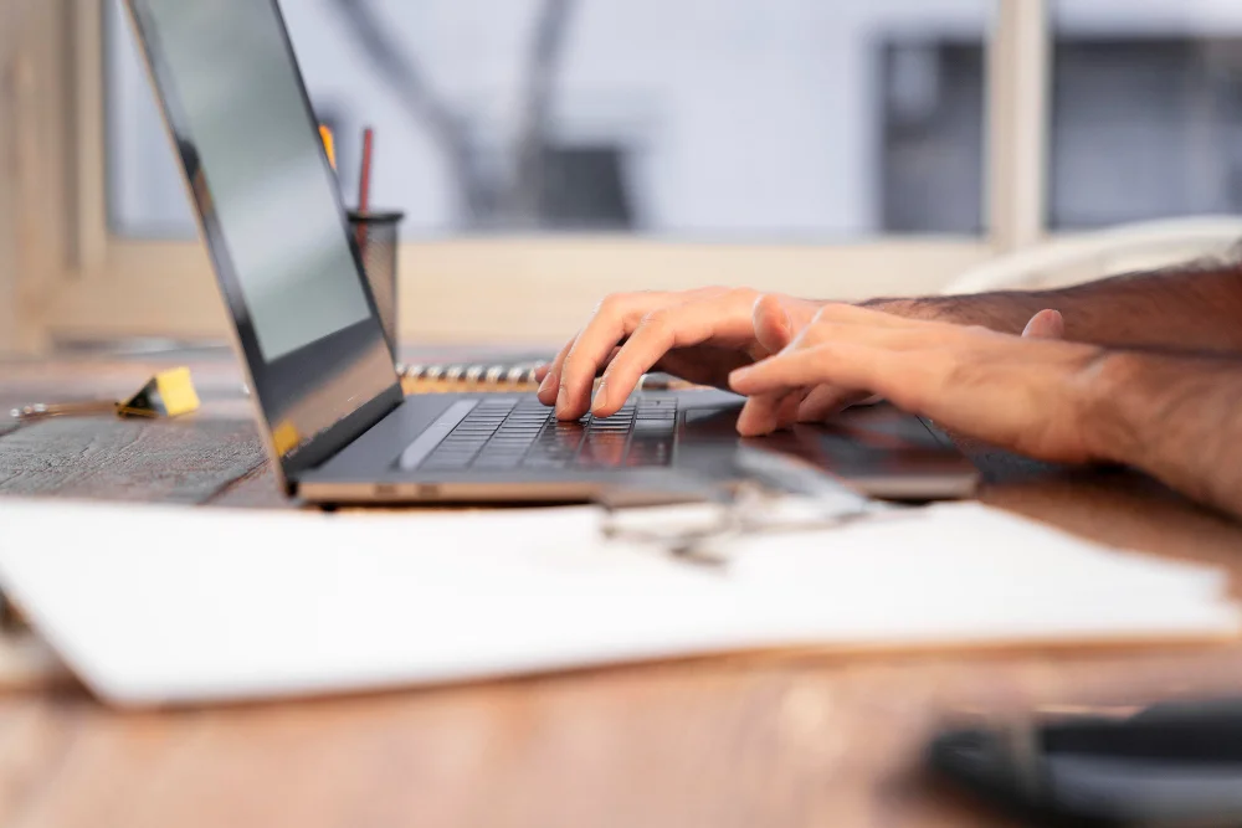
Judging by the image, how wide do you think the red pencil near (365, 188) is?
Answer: 0.7 centimetres
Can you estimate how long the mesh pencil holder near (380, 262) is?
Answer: 8.1 centimetres
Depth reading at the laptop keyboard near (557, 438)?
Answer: 73.4 centimetres
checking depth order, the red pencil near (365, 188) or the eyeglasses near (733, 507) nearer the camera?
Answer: the eyeglasses
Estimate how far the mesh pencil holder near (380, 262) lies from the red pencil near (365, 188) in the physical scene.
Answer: 4.6 centimetres
